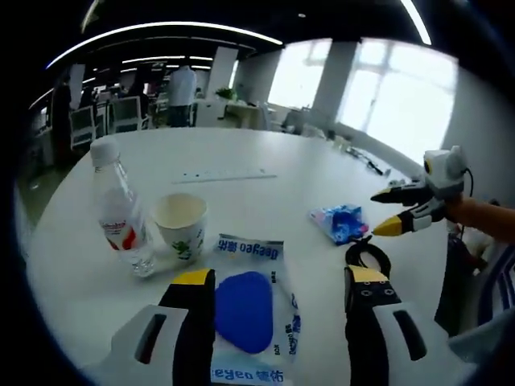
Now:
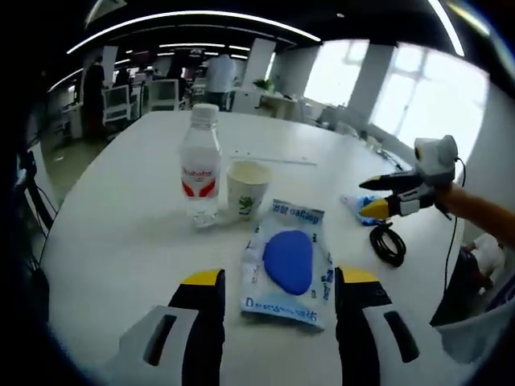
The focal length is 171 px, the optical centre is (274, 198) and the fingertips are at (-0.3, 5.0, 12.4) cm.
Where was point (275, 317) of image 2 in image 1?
[229, 384]
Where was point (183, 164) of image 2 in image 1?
[100, 215]
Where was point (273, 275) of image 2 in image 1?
[224, 332]
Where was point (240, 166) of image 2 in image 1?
[169, 203]
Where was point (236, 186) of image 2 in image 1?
[164, 231]
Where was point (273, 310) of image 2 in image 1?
[226, 378]
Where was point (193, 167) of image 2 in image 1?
[106, 219]
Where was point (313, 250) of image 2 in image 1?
[273, 293]
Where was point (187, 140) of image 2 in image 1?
[96, 186]
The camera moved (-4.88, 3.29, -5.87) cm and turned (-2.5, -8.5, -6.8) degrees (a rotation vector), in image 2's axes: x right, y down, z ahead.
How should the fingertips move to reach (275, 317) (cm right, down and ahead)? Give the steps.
Match in image 1: (229, 384)
Lens distortion: too large to triangulate
Depth by eye ≈ 17.1 cm
Right of the camera ≈ 0.1 cm
Down from the camera ≈ 14.4 cm
Offset = (right, down, depth) - fingertips = (0.1, 14.4, 17.1) - (-0.3, 5.0, 12.4) = (0.4, 9.4, 4.7) cm
Is that point where the fingertips would close? no
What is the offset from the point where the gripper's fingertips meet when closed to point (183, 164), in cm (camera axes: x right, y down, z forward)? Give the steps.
Match in image 1: (100, 215)
Lens distortion: too large to triangulate
Depth by eye ≈ 17.6 cm
Right of the camera ≈ -10.5 cm
Down from the camera ≈ -3.9 cm
Offset = (right, down, depth) - fingertips = (-10.5, -3.9, 17.6) - (-0.3, 5.0, 12.4) = (-10.2, -8.9, 5.2) cm
Is that point where the fingertips would close? no
